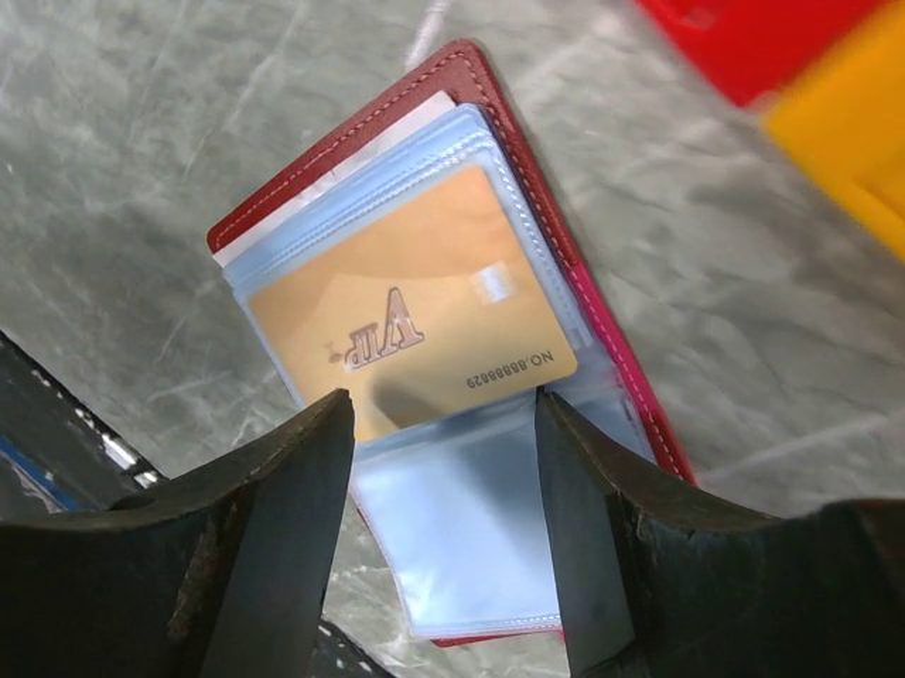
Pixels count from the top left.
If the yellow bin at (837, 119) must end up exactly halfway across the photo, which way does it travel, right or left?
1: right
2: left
2: left
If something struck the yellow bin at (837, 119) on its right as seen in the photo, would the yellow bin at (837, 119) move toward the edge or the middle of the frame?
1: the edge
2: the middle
2: the middle
